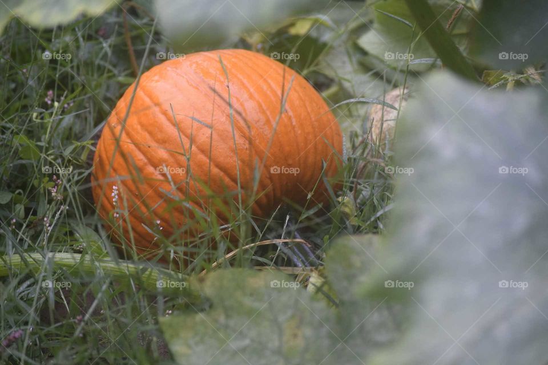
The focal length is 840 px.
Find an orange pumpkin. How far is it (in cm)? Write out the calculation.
Location: (212, 147)
Opposite edges: (93, 188), (328, 108)
Span in pixels = √((328 - 93)² + (188 - 108)²) = 248 px
Real span ≈ 29.0 cm
Depth = focal length · real span / span in pixels = 840 · 29.0 / 248 = 98.2 cm
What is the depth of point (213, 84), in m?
0.988
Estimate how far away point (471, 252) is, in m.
0.592
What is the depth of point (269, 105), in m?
0.992
